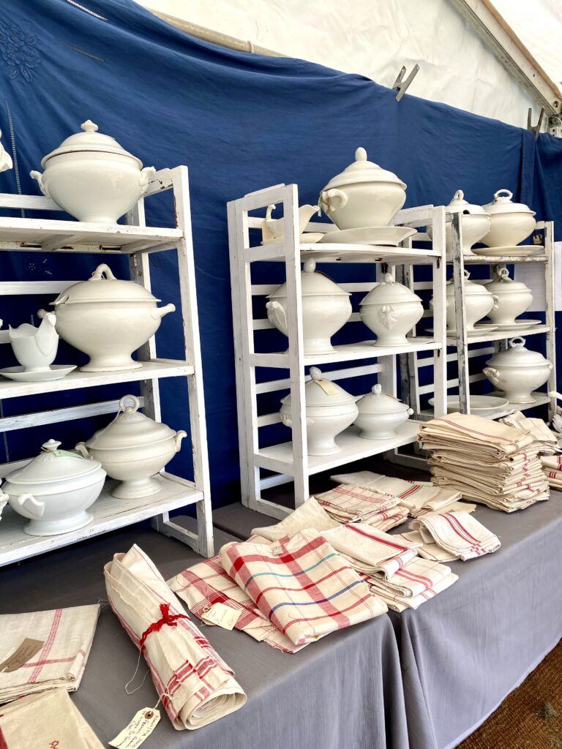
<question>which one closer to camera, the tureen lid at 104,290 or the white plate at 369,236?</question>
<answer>tureen lid</answer>
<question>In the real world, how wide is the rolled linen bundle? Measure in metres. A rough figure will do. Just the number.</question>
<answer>0.1</answer>
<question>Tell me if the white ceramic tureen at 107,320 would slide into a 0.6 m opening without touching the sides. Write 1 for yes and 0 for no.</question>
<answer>1</answer>
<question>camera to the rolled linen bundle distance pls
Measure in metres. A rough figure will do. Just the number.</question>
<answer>1.4</answer>
